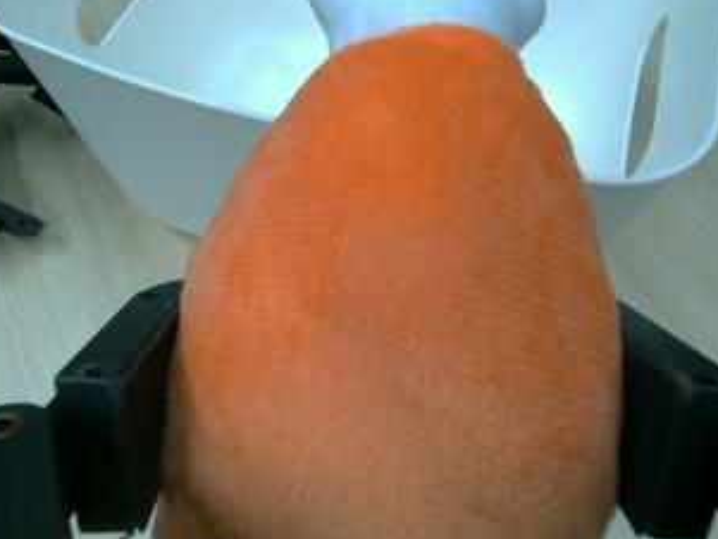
Input: Depth estimate for the plush toy at <399, 323>, please. Measure in meters.
Output: approx. 0.058 metres
Input: How much farther off is the spot at <206, 160> than the spot at <413, 516>, in meters?
Output: approx. 0.136 metres
Input: Work out which of the spot at <170, 251> and the spot at <461, 456> is closer to the camera.
Output: the spot at <461, 456>
Input: Tell me the distance from the camera to the spot at <473, 149>. Measure in meters.
Output: approx. 0.064 metres
